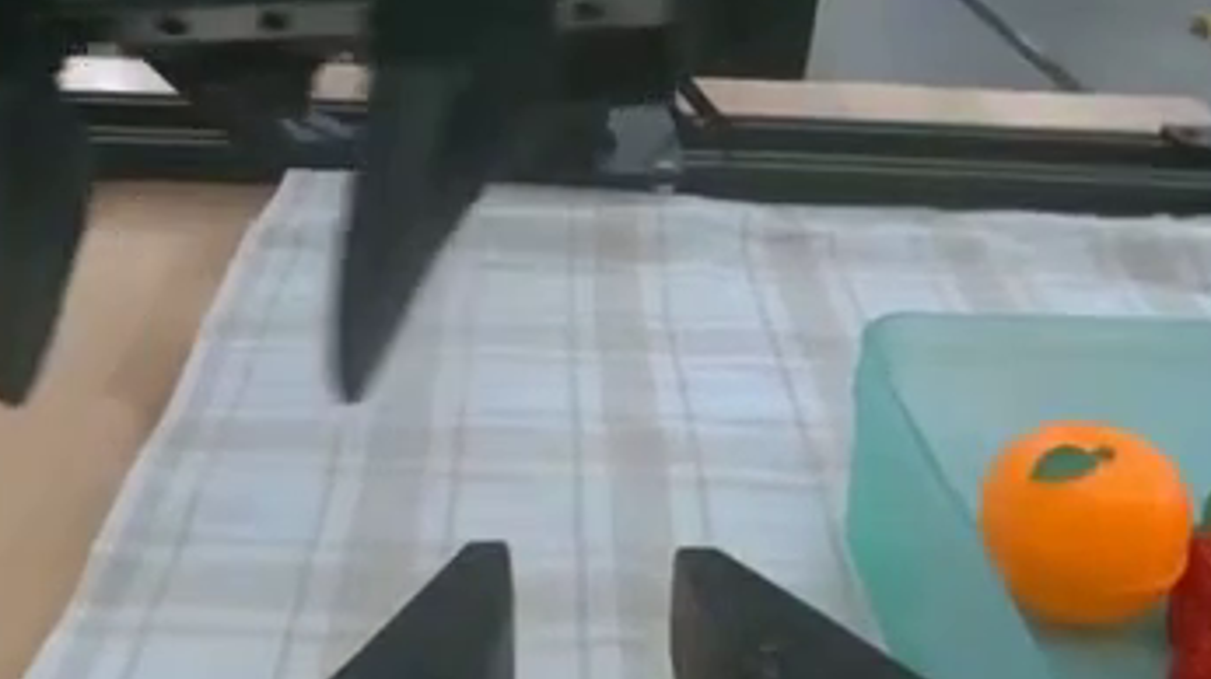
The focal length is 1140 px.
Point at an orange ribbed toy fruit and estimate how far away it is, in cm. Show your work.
Position in the image: (1083, 498)
Endpoints: (1086, 425), (1086, 624)
Apparent size = 624 - 425 = 199 px
Physical size ≈ 5.4 cm
Distance = focal length * physical size / apparent size = 1140 * 5.4 / 199 = 30.9 cm
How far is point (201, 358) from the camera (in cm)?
42.6
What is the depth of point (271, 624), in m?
0.31
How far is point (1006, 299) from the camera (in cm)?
47.4
